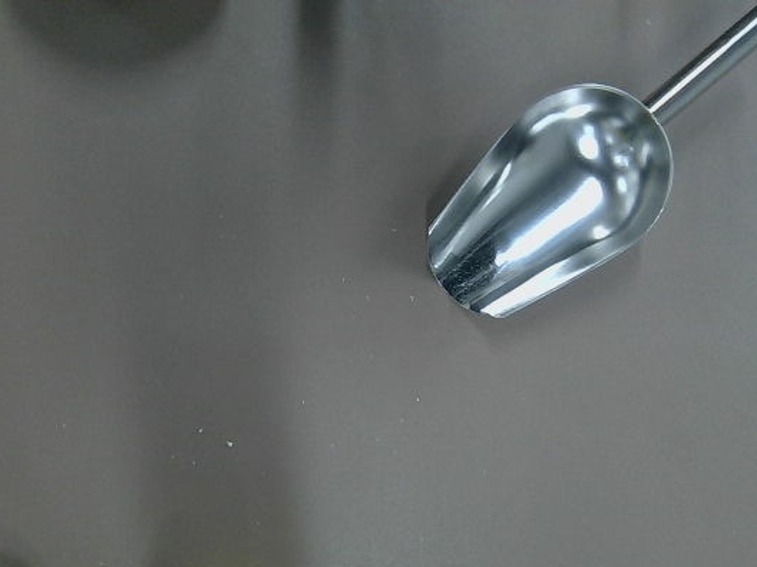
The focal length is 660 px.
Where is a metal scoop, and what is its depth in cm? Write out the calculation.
Pixel: (572, 185)
Edges: (564, 91), (667, 194)
Span in the image = √((667 - 564)² + (194 - 91)²) = 146 px
Actual span ≈ 8.3 cm
Distance = focal length × actual span / span in the image = 660 × 8.3 / 146 = 37.5 cm
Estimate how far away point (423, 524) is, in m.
0.41
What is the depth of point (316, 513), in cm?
41.1
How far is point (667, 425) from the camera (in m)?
0.42
